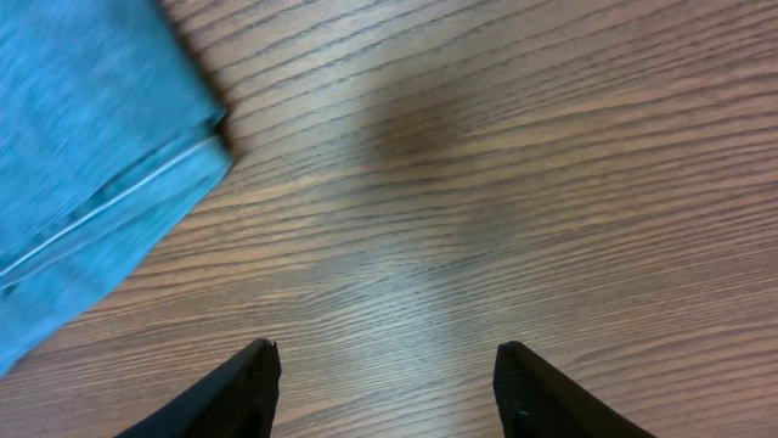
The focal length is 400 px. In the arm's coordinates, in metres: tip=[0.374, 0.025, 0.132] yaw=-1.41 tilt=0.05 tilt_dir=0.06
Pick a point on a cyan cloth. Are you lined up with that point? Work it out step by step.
Cyan cloth: at (114, 158)
Going straight down, the gripper lands at: (385, 187)
Error right in the image ≈ -0.152 m
Error up in the image ≈ 0.017 m
Image right, in the arm's axes = (cos(yaw), sin(yaw)) = (cos(-1.41), sin(-1.41)) = (0.160, -0.987)
Image up, in the arm's axes = (-sin(yaw), cos(yaw)) = (0.987, 0.160)
Move = error right * image right + error up * image up = -0.152 * (0.160, -0.987) + 0.017 * (0.987, 0.160) = (-0.008, 0.153) m
New position = tip + move = (0.374, 0.025) + (-0.008, 0.153) = (0.366, 0.178) m
Length of the move = sqrt((-0.008)^2 + 0.153^2) = 0.153 m
Lined up (within 0.02 m)? 0.153 >= 0.02, so no
